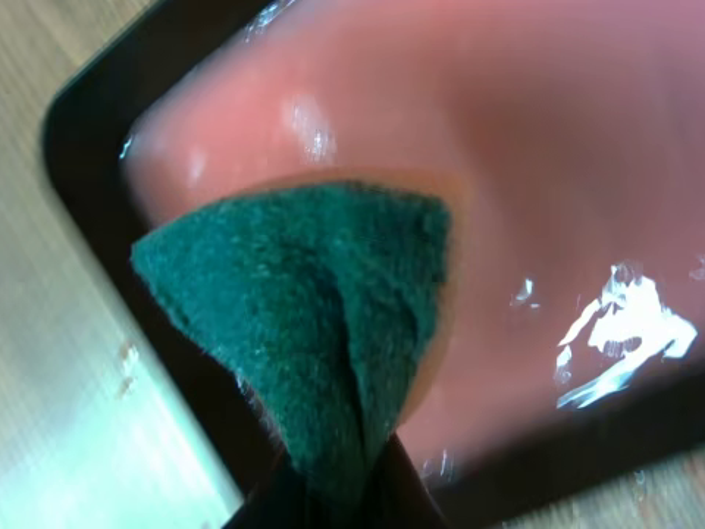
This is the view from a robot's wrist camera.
The surface at (657,162) is at a depth of 15cm.
Measured from the camera, the surface at (638,503) is 17cm away.
The surface at (604,249) lies at roughly 15cm from the camera.
The surface at (644,207) sits 15cm from the camera.
The image puts the surface at (589,434) at a depth of 15cm.
